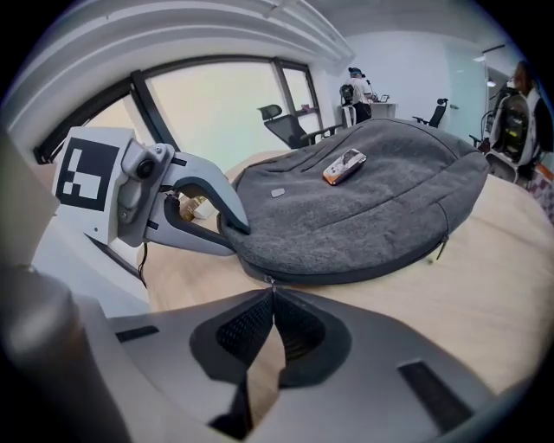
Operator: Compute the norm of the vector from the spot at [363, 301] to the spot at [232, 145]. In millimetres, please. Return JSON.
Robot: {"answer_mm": 1373}
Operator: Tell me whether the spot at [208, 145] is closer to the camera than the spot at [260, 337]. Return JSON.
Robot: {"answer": false}
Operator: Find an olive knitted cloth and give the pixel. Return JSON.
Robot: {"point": null}
